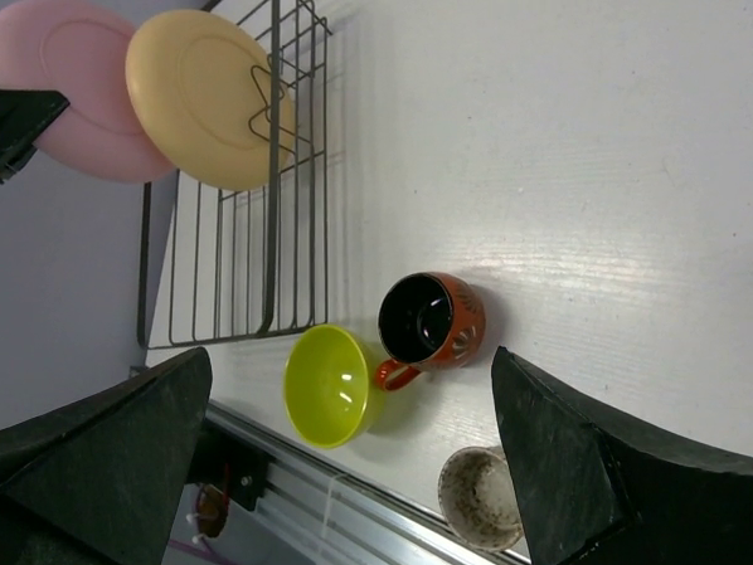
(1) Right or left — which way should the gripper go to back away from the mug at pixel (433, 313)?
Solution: left
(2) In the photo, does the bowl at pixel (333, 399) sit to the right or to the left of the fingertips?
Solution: left
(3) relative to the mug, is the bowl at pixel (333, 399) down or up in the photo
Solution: down
